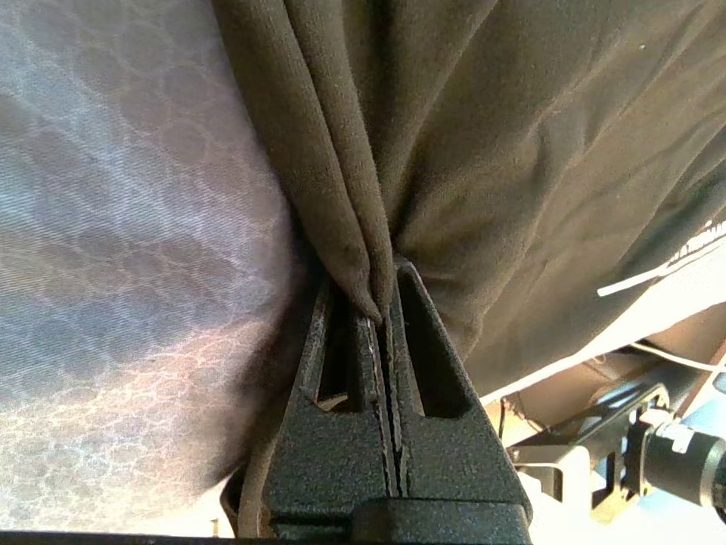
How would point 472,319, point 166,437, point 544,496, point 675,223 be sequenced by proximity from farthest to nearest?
point 544,496 → point 675,223 → point 472,319 → point 166,437

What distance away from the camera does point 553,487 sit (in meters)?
0.485

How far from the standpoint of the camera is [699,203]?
23.4cm

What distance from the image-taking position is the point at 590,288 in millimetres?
223

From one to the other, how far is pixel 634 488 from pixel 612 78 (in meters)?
0.567

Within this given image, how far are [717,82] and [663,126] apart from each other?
2.5 centimetres

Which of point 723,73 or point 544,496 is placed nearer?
point 723,73

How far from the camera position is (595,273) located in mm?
220

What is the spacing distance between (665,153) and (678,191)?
0.034 meters

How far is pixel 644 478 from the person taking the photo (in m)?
0.567

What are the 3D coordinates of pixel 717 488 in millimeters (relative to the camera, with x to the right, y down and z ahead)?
(356, 218, 516)

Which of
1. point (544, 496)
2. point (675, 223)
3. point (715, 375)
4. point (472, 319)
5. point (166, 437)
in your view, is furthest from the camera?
point (715, 375)

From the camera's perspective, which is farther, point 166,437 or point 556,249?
point 556,249

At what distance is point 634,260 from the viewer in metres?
0.233

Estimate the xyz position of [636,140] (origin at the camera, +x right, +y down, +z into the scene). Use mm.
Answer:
(99, -48, 186)

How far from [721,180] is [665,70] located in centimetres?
9.4

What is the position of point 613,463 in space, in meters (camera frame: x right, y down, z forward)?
(0.278, 0.213, 0.563)

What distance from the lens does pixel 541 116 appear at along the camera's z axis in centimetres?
13.7

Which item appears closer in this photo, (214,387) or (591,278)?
(214,387)

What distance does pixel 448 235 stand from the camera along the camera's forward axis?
0.472 feet

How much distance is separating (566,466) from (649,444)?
5.32 inches

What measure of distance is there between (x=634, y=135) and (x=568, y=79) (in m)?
0.065

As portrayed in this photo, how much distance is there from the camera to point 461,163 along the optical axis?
5.11 inches
